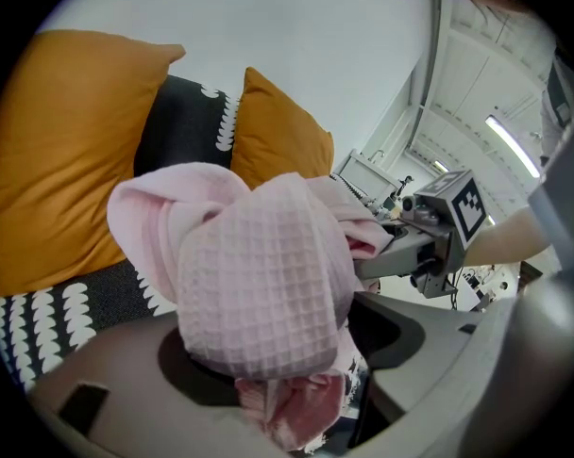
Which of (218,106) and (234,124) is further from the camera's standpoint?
(234,124)

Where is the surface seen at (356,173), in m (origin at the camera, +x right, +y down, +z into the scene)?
(0.609, -0.487, 1.137)

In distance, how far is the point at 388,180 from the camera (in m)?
0.97

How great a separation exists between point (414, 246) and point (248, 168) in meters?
0.30

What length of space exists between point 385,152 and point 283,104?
295.7 cm

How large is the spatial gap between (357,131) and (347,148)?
15.4 cm

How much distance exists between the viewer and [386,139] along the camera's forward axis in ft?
6.88

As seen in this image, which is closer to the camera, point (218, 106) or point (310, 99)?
point (218, 106)

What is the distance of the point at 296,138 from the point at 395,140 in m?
2.99

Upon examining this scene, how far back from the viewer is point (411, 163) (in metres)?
2.77

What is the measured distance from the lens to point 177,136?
22.6 cm

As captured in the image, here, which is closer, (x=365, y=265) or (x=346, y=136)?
(x=365, y=265)

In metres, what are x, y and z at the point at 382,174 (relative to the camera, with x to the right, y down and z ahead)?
(0.768, -0.438, 0.982)

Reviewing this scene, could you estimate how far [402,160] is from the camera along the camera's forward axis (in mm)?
2898

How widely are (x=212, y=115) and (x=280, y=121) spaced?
0.528 feet

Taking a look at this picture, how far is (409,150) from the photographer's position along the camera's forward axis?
2.73 metres

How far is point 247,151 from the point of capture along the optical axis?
26.7cm

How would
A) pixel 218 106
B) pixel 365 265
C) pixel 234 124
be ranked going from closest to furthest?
1. pixel 365 265
2. pixel 218 106
3. pixel 234 124

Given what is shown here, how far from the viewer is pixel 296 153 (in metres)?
0.33

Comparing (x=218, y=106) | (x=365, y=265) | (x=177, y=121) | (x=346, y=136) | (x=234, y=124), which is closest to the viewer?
(x=365, y=265)

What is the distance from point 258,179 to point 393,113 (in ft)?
8.71

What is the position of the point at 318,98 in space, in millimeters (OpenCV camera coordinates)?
(139, -577, 491)

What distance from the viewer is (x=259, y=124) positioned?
0.25 metres
